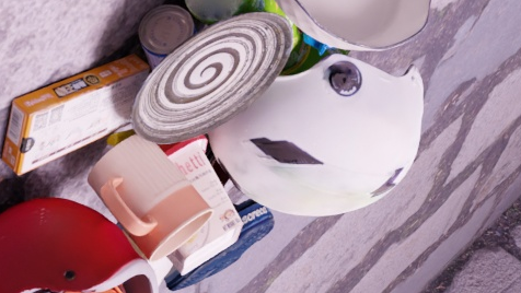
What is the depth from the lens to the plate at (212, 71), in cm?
95.9
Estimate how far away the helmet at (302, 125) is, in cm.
114.5
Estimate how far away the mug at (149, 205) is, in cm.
98.9
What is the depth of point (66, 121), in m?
0.927
